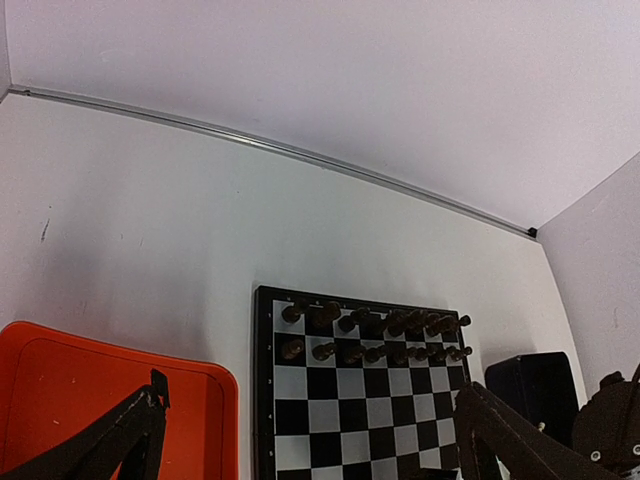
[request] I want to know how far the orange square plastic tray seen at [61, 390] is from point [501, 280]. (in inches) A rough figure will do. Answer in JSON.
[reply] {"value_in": 26}
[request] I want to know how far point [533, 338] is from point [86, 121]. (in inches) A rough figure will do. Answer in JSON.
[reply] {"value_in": 31}
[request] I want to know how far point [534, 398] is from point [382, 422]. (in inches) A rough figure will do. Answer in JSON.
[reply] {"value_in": 13}
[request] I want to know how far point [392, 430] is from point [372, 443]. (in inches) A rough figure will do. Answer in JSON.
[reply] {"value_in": 1}
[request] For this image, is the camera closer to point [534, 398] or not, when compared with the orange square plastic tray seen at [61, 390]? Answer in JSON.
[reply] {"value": false}
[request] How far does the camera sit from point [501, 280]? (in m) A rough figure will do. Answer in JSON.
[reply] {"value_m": 0.55}
